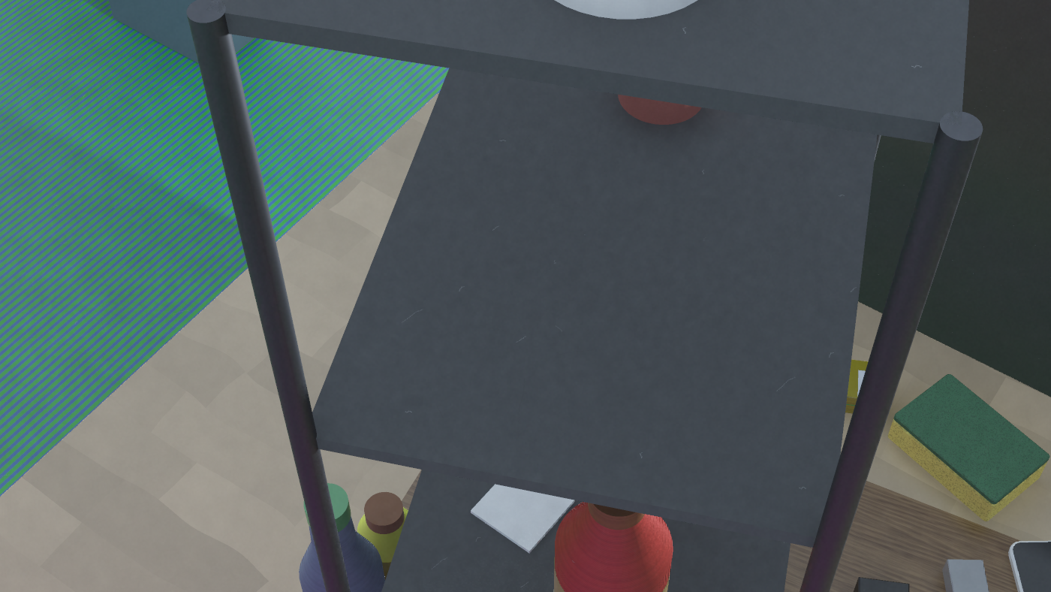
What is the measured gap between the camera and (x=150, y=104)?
2503mm

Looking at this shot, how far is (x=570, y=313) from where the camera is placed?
2.326ft

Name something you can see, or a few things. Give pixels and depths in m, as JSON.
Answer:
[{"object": "tile", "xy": [520, 514], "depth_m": 0.921}]

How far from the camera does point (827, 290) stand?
717 mm

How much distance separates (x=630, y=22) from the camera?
465 mm

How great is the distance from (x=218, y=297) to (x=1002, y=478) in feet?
2.390

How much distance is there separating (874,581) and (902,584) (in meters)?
0.023

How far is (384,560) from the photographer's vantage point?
112.2 centimetres

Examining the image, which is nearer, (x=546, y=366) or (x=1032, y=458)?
(x=546, y=366)

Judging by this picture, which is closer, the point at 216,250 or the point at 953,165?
the point at 953,165

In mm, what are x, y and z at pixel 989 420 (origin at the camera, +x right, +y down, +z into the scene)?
(399, 107, 1238)

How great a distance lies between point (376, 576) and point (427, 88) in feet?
5.260

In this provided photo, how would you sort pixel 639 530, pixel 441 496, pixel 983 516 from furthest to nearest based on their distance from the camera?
pixel 983 516
pixel 441 496
pixel 639 530

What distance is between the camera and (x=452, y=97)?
0.807m

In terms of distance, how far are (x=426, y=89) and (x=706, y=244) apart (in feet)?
6.024

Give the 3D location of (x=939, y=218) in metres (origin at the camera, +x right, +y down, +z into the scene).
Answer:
(0.131, -0.025, 0.457)

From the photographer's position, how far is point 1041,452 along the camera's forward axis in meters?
1.217

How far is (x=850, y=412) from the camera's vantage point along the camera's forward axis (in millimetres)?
1284
